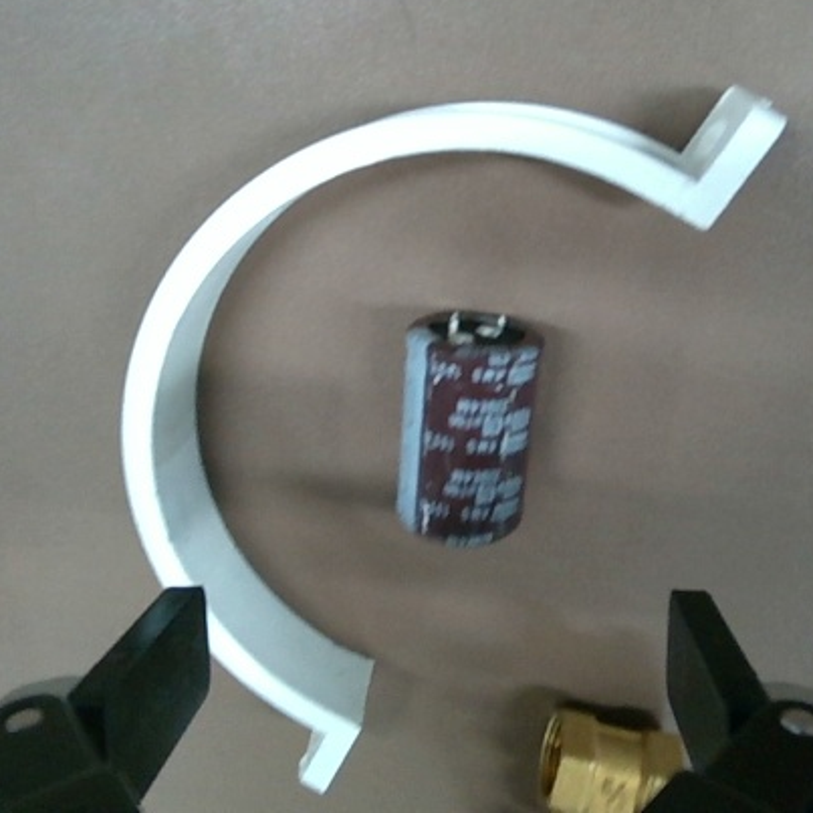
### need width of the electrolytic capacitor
Approximately 0.028 m.

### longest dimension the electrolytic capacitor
0.053 m.

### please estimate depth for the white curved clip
Its depth is about 0.179 m.

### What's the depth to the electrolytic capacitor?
About 0.163 m from the camera.

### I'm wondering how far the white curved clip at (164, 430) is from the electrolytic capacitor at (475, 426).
It's about 0.073 m.

